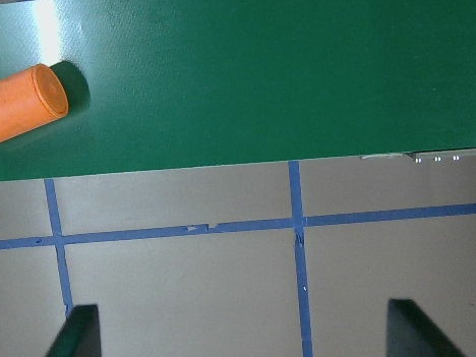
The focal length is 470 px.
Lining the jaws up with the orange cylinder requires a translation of 15 cm left and 7 cm up.
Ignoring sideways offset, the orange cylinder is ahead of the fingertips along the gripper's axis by 22 cm.
